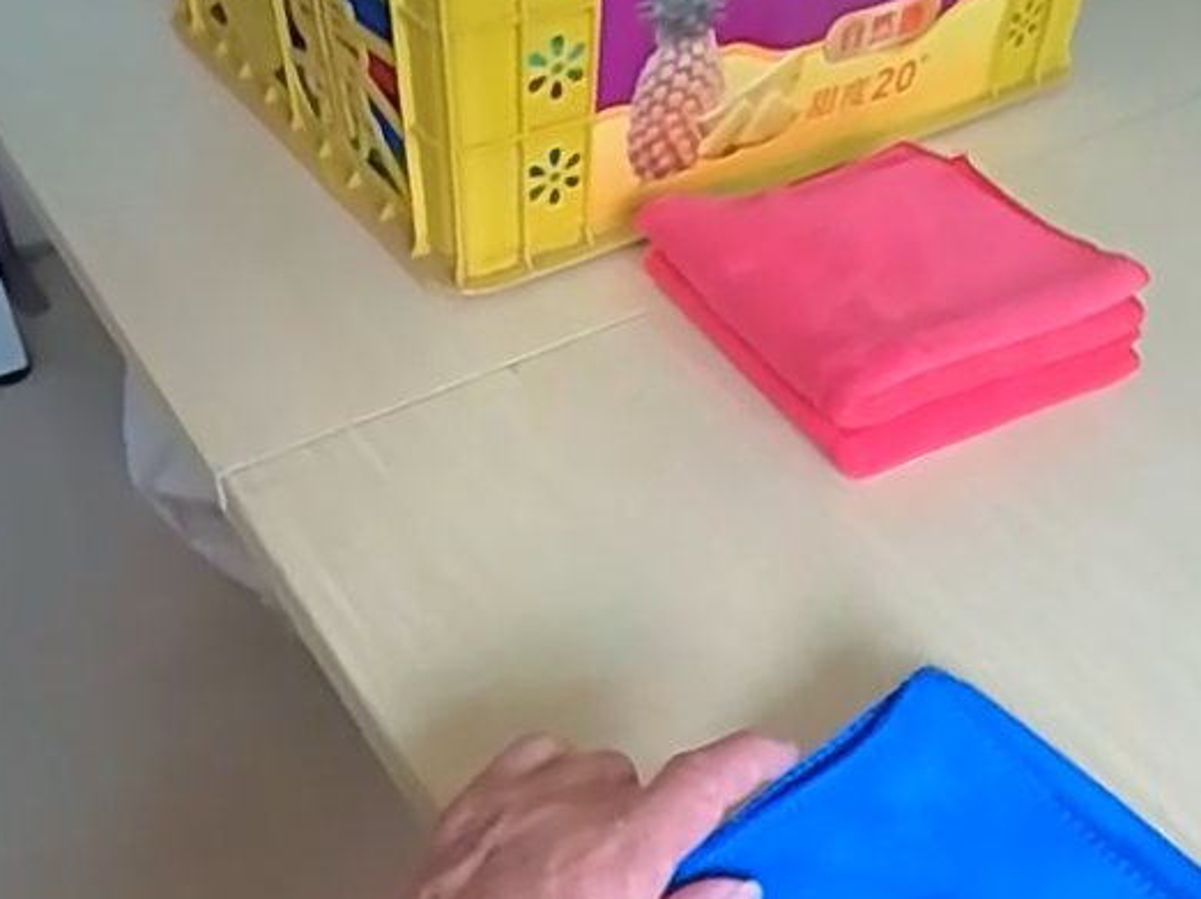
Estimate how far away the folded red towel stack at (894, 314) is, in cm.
64.7
